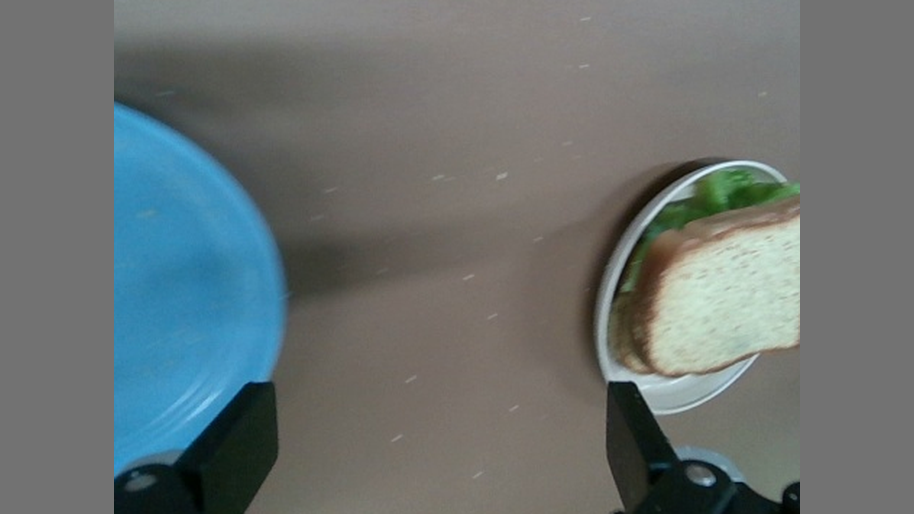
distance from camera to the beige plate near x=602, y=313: 374 millimetres
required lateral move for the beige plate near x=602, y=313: Right
